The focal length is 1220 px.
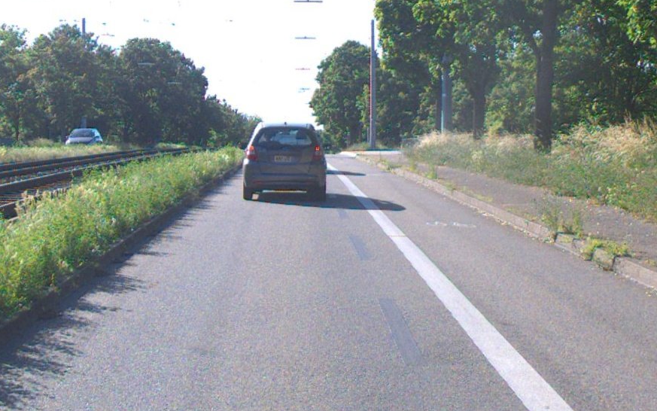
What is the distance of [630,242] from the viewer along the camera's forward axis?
45.2 ft

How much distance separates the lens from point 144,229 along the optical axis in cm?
1566

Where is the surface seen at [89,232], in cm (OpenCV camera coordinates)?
(-236, 26, 1206)

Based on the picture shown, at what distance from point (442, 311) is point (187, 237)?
6412mm

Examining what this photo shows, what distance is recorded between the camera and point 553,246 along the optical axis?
15573mm

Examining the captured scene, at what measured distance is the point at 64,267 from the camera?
35.7 ft

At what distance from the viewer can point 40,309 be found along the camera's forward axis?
936 centimetres

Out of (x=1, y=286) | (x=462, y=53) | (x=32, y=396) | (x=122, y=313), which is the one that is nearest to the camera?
(x=32, y=396)

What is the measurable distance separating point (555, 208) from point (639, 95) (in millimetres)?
35348

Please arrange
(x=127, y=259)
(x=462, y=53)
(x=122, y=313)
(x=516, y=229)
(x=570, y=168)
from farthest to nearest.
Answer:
(x=462, y=53), (x=570, y=168), (x=516, y=229), (x=127, y=259), (x=122, y=313)

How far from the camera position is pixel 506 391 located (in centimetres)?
700

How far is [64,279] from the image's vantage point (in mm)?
10569

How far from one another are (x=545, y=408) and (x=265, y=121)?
56.9 ft

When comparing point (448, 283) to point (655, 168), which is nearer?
point (448, 283)

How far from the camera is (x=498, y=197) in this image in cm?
2318

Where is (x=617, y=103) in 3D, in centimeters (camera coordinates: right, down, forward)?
(1053, -355, 4409)

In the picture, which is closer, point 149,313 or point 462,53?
point 149,313

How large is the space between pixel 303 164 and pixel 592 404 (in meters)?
16.6

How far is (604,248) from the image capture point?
14069 millimetres

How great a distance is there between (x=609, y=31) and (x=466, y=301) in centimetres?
3315

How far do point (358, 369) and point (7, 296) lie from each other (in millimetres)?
2927

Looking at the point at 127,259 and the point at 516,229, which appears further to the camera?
the point at 516,229

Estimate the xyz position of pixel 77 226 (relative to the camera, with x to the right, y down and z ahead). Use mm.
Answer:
(-2429, 196, 11819)
